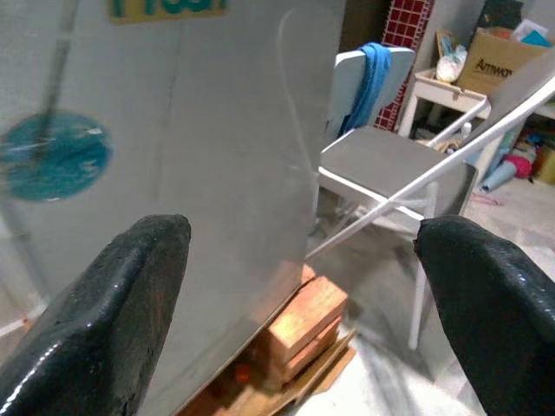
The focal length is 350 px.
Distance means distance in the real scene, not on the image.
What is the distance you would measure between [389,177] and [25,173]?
78.0 cm

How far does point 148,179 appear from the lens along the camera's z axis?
32.7 centimetres

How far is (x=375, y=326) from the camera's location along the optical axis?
97.0 centimetres

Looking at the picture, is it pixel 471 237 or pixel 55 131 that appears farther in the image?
pixel 55 131

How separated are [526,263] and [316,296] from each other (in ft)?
2.52

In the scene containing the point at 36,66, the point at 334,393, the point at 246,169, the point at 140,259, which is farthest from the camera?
the point at 334,393

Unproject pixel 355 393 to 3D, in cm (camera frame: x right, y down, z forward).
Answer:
(18.9, 45.5, 82.7)

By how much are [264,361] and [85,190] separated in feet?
2.15

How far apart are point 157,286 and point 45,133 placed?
0.22 meters

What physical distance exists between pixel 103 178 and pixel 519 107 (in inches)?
25.16

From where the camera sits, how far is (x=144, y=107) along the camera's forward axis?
0.960ft

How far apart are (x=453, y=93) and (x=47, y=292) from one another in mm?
1747

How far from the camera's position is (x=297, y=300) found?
796 millimetres

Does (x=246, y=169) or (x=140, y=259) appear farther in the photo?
(x=246, y=169)

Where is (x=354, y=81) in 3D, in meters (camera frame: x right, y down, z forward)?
(0.217, -0.339, 0.976)

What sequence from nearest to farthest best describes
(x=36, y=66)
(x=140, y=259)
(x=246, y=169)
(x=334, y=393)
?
(x=140, y=259) < (x=36, y=66) < (x=246, y=169) < (x=334, y=393)

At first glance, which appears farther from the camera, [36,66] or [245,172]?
[245,172]

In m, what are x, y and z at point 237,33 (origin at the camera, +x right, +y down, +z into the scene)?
(-0.039, -0.165, 0.340)

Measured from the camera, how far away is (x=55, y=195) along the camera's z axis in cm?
26.4

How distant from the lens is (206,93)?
1.116 ft

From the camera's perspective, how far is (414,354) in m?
0.92

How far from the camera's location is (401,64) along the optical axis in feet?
3.53

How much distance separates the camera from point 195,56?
1.025ft
